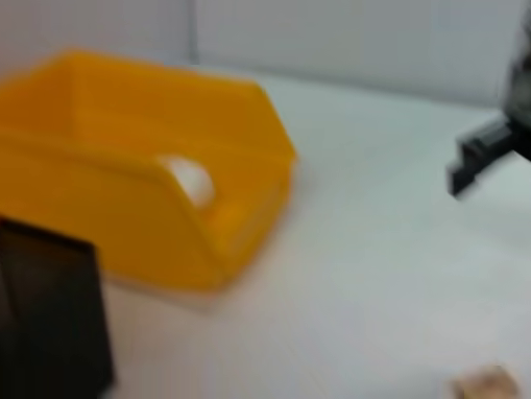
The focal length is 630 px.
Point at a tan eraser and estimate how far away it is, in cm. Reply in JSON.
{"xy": [486, 382], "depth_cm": 38.1}
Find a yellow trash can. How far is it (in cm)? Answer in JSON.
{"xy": [110, 159], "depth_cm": 39.7}
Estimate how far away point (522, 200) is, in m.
0.577
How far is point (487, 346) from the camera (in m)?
0.424
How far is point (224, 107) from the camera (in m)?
0.503
